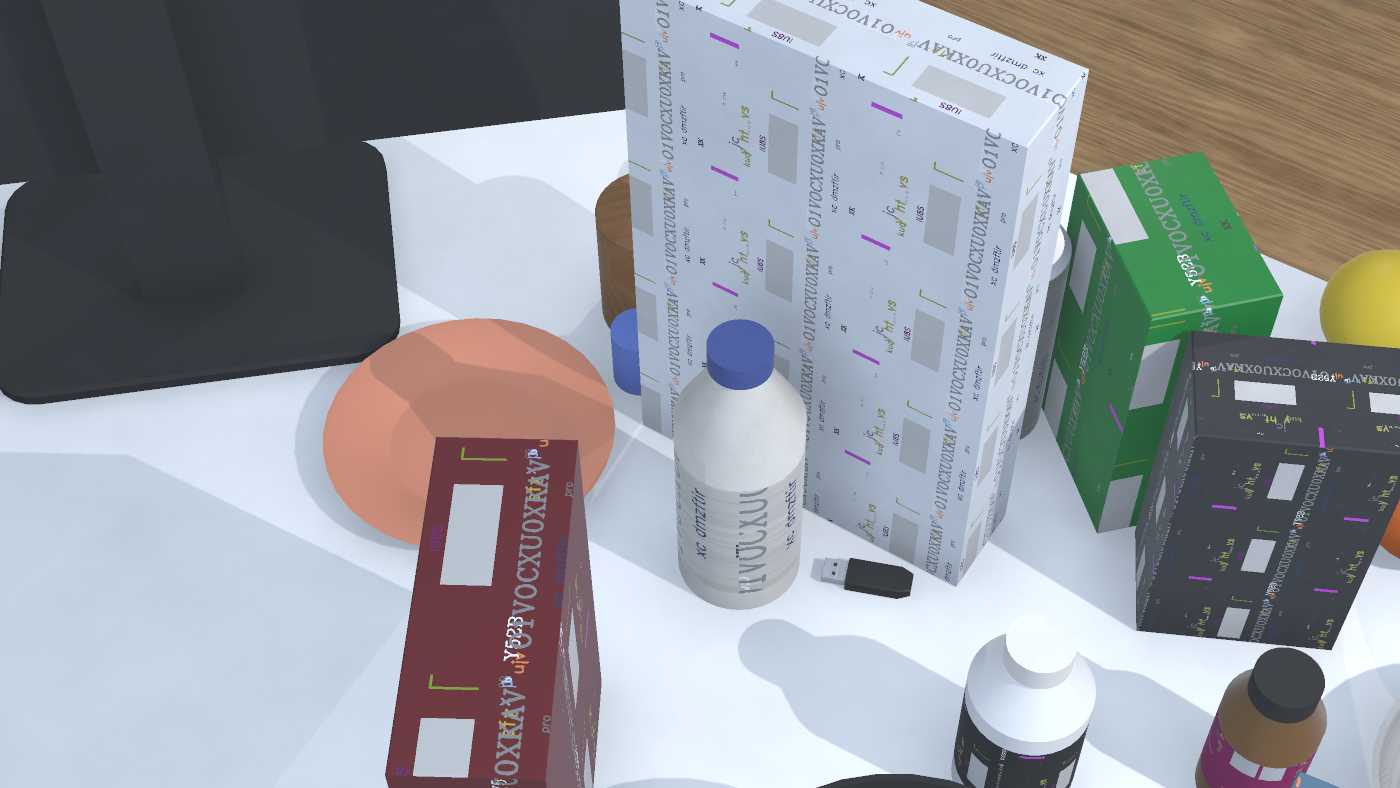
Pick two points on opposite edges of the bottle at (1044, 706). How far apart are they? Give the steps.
True size ~ 5.4 cm
Opposite edges: (964, 691), (1090, 715)
Size in the image = sqrt((1090 - 964)**2 + (715 - 691)**2) = 128 px
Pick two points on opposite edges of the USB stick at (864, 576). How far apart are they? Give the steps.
True size ~ 4.4 cm
Opposite edges: (823, 569), (911, 584)
Size in the image = sqrt((911 - 823)**2 + (584 - 569)**2) = 89 px
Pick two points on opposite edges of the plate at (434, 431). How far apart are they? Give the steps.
True size ~ 15.2 cm
Opposite edges: (325, 464), (604, 382)
Size in the image = sqrt((604 - 325)**2 + (464 - 382)**2) = 291 px
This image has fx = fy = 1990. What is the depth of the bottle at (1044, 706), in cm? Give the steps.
Depth = focal length * true size / size in the image = 1990 * 5.4 / 128 = 84.0 cm
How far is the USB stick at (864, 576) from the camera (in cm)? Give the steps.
Depth = focal length * true size / size in the image = 1990 * 4.4 / 89 = 98.4 cm
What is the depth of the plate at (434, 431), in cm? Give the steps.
Depth = focal length * true size / size in the image = 1990 * 15.2 / 291 = 103.9 cm
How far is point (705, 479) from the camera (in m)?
0.91
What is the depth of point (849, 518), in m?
1.00
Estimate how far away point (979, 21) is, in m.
2.30
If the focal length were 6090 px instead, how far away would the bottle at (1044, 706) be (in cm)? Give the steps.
Depth = focal length * true size / size in the image = 6090 * 5.4 / 128 = 256.9 cm
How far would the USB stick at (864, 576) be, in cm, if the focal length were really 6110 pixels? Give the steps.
Depth = focal length * true size / size in the image = 6110 * 4.4 / 89 = 302.1 cm
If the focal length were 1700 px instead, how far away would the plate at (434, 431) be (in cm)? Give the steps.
Depth = focal length * true size / size in the image = 1700 * 15.2 / 291 = 88.8 cm
